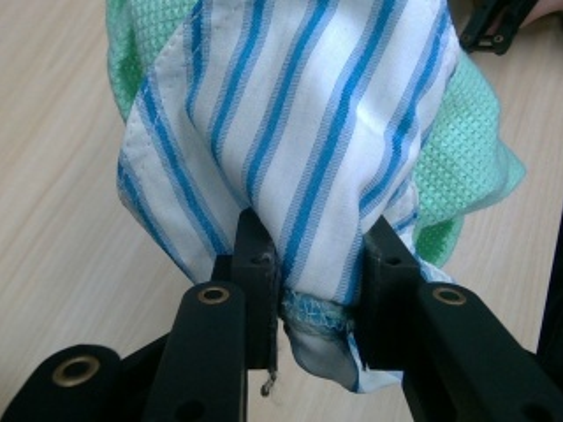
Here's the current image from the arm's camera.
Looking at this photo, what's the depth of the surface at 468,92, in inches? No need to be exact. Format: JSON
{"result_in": 4}
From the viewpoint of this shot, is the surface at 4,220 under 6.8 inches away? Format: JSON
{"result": false}
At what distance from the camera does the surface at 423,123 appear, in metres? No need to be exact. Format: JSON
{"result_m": 0.09}
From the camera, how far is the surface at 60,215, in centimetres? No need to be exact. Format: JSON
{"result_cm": 26}
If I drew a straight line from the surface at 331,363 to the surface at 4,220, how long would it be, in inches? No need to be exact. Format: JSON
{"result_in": 11}
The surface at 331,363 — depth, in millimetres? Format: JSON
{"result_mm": 90}
